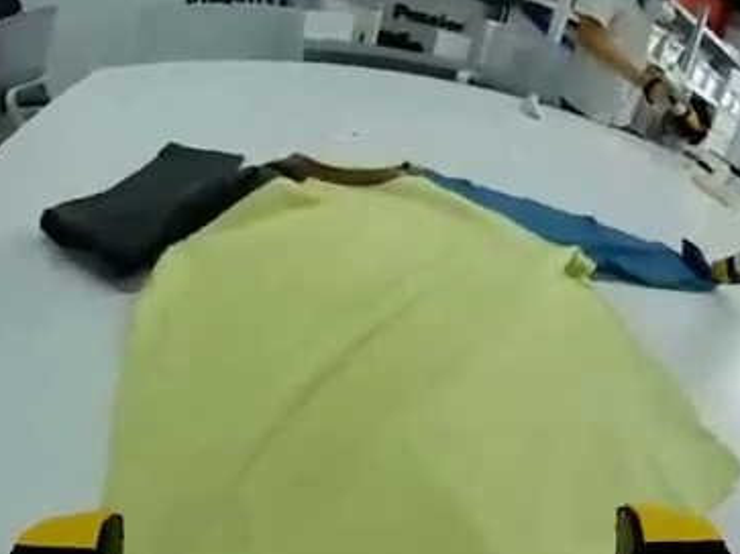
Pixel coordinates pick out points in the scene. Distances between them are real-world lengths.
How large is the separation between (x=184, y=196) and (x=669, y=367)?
38.8 cm

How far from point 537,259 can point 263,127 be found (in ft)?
1.19

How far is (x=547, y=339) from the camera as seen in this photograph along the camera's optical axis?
26.8cm

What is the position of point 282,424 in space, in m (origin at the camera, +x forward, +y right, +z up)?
(0.183, -0.039, -0.066)

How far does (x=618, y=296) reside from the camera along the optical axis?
13.46 inches

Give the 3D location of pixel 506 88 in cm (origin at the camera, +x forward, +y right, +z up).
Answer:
(227.8, 79.2, 111.8)

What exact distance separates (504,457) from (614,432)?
0.267 ft

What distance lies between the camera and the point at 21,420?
0.493 feet

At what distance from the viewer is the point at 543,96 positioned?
2.27m

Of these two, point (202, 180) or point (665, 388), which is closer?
point (665, 388)

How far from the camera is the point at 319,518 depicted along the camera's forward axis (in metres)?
0.15

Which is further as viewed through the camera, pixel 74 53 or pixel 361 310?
pixel 74 53

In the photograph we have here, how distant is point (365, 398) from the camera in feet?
0.67

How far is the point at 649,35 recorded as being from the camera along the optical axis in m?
1.10

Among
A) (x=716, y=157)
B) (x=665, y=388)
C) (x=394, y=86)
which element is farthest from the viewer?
(x=716, y=157)

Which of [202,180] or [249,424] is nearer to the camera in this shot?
[249,424]

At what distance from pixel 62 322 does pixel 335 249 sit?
18.8 cm

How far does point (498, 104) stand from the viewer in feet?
3.24

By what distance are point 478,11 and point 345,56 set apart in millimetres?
1219

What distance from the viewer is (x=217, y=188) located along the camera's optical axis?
0.30m

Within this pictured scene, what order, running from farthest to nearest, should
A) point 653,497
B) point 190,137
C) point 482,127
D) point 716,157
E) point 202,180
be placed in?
point 716,157, point 482,127, point 190,137, point 202,180, point 653,497

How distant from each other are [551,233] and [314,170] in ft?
0.79

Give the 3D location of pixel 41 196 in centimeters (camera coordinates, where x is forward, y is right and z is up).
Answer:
(31.2, -30.2, 8.4)
